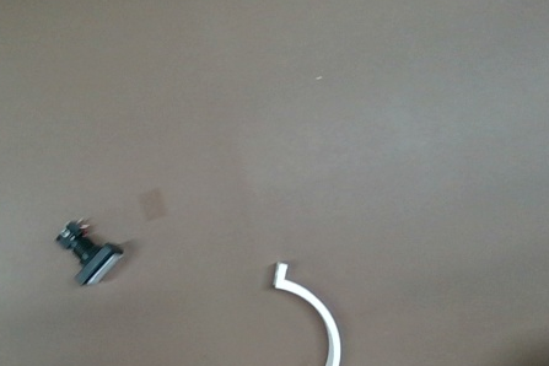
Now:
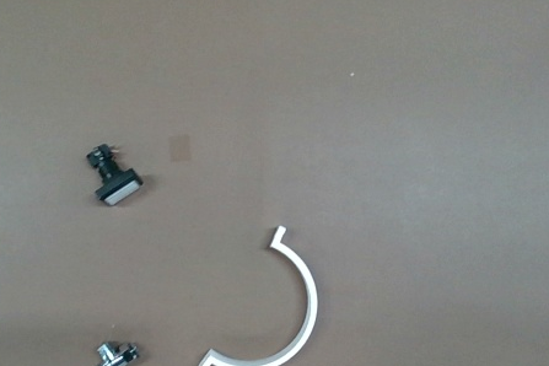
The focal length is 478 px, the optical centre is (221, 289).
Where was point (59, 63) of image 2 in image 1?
[1, 146]
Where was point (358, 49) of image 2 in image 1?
[318, 49]
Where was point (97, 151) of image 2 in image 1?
[66, 231]
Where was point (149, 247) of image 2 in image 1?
[146, 316]
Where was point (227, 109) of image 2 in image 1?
[193, 151]
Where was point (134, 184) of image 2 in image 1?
[114, 258]
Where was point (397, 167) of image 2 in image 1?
[390, 167]
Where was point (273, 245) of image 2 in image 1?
[277, 284]
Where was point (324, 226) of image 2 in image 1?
[327, 249]
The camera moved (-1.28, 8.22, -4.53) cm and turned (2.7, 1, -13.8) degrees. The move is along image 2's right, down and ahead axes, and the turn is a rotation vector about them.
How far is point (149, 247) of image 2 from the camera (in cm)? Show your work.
Same point in image 1: (146, 316)
Lens distortion: small
With the camera's turn undone = (146, 316) rotated by (-2.7, -1, 13.8) degrees = (130, 319)
Shift in y = 319 - 247 = 72 px
Pixels from centre = 319 - 289 = 30 px
Depth = (focal length * move down - pixels from centre * move ahead) / shift = (478 * 8.22 - 30 * (-4.53)) / 72 = (3929.16 - (-135.9)) / 72 = 4065.06 / 72 = 56.5 cm
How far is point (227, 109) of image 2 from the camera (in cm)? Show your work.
Same point in image 1: (193, 151)
Lens distortion: small
With the camera's turn undone = (193, 151) rotated by (-2.7, -1, 13.8) degrees = (216, 171)
Shift in y = 171 - 109 = 62 px
Pixels from centre = 171 - 289 = -118 px
Depth = (focal length * move down - pixels from centre * move ahead) / shift = (478 * 8.22 - (-118) * (-4.53)) / 62 = (3929.16 - 534.54) / 62 = 3394.62 / 62 = 54.8 cm
